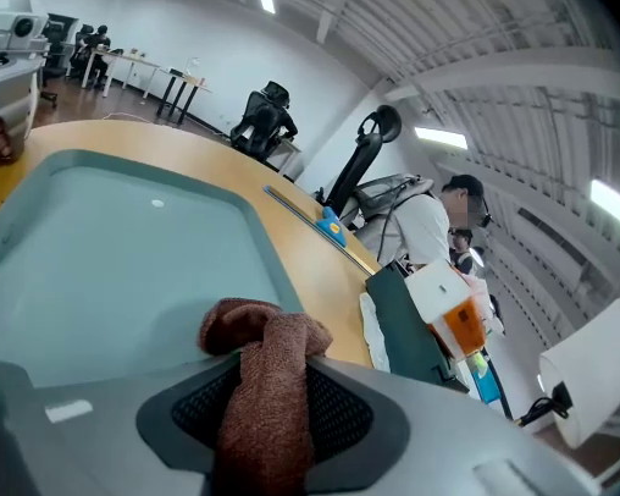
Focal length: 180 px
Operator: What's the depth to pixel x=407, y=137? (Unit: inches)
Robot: 138.2 in
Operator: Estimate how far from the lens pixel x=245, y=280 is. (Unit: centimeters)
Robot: 16.3 cm
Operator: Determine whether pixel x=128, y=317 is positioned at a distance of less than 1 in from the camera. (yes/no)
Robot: no
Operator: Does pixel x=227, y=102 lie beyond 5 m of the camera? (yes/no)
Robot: no
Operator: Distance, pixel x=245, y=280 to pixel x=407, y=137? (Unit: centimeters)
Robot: 462.5 cm
